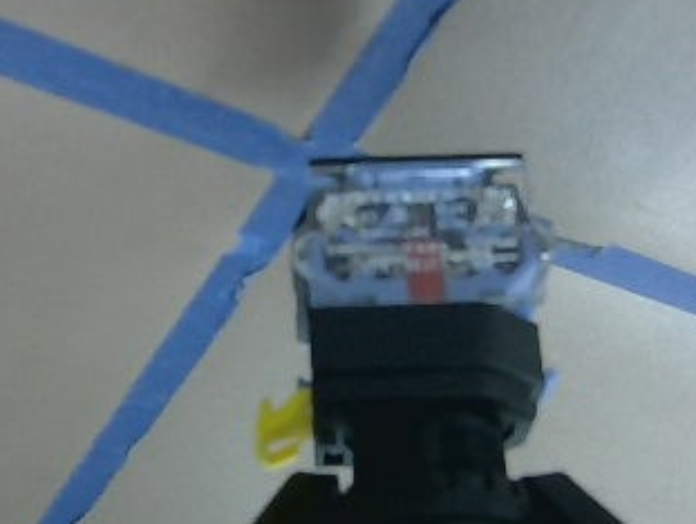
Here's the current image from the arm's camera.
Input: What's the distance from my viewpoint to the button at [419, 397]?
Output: About 137 millimeters.
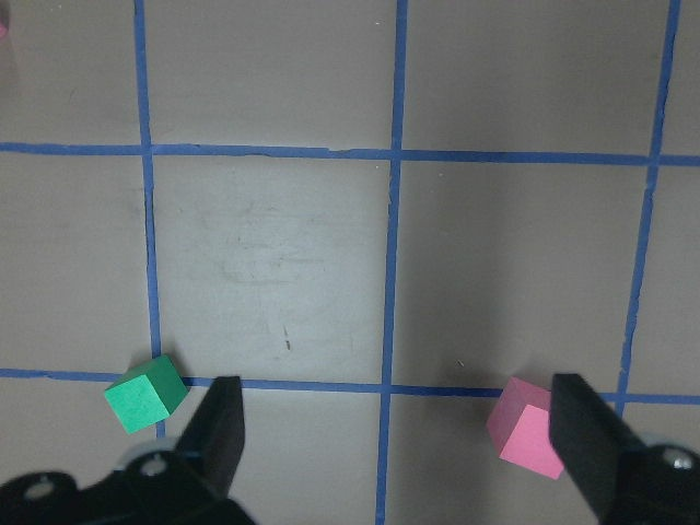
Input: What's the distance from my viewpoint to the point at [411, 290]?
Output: About 510 millimeters.
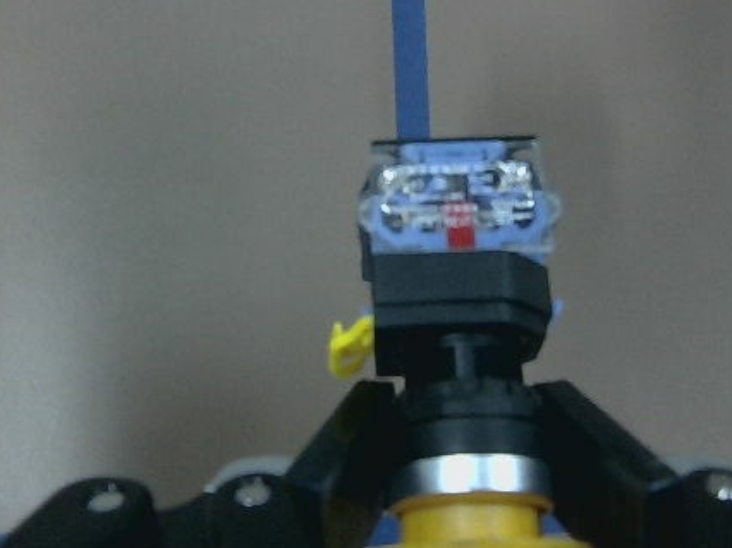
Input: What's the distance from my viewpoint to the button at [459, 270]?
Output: About 142 millimeters.
